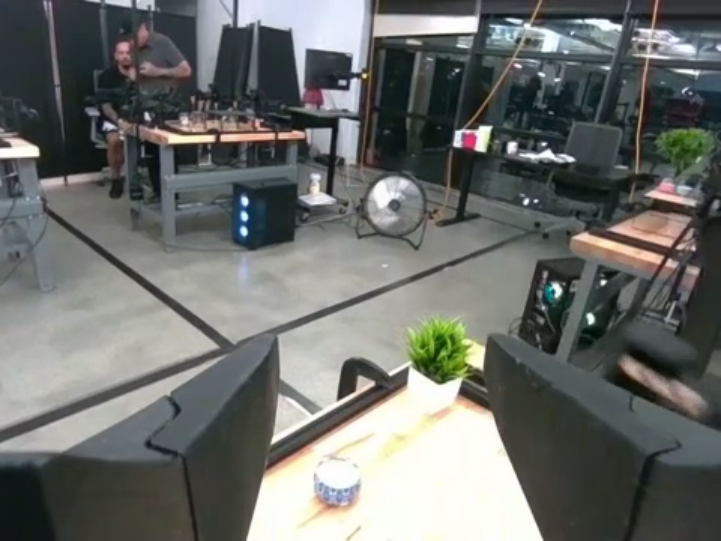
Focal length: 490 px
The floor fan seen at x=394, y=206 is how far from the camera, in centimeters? 409.6 centimeters.
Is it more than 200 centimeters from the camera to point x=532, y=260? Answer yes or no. Yes.
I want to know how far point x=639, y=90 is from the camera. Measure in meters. 3.884 meters.
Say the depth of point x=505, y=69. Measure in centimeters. 462.7 centimeters.
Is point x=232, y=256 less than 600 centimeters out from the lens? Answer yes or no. Yes.
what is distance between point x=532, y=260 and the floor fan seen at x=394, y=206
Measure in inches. 53.3 inches.
